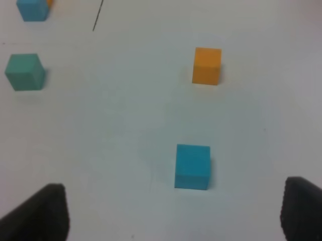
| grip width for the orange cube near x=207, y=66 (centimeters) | 4.0 |
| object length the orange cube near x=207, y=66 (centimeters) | 5.6 |
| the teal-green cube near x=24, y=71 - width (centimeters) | 6.3 |
